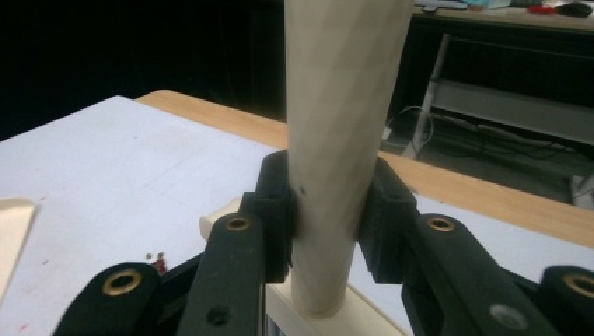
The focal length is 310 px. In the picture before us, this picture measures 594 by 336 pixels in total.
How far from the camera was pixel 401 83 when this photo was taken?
63.62 inches

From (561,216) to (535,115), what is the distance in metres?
1.279

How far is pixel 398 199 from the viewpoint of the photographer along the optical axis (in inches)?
3.03

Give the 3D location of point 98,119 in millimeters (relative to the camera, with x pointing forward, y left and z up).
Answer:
(506, 331, 80)

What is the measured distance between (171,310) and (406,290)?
0.180 feet

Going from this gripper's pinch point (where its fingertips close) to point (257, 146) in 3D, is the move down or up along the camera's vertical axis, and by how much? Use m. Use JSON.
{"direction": "up", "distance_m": 0.038}

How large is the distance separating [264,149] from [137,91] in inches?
45.44

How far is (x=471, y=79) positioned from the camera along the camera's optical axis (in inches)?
54.85

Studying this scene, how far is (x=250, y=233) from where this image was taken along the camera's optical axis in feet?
0.223

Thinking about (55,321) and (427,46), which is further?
(427,46)

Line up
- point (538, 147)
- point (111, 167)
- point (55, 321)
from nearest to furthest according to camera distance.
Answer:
1. point (55, 321)
2. point (111, 167)
3. point (538, 147)

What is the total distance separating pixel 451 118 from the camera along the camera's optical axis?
177.2cm

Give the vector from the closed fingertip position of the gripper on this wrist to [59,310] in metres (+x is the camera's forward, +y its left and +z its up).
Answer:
(0.134, 0.202, -0.110)

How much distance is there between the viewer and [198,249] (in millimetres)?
295

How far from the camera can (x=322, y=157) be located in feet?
0.233

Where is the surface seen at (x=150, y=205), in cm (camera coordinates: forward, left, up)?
(34.4, 16.5, -4.2)

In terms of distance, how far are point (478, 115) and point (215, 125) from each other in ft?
4.580

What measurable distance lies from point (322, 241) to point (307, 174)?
24mm

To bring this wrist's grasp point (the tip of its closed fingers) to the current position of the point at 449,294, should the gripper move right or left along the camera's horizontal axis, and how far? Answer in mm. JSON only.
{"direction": "right", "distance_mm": 18}

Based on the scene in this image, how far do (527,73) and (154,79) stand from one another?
1.634 m

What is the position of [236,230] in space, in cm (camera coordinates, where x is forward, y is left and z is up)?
(6.9, 1.4, -1.4)

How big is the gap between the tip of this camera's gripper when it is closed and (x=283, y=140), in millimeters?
380

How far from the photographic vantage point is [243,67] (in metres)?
1.539

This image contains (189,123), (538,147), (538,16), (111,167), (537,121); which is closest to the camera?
(111,167)

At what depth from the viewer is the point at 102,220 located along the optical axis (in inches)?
12.83

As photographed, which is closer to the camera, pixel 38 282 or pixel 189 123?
pixel 38 282

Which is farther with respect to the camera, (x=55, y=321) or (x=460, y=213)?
(x=460, y=213)
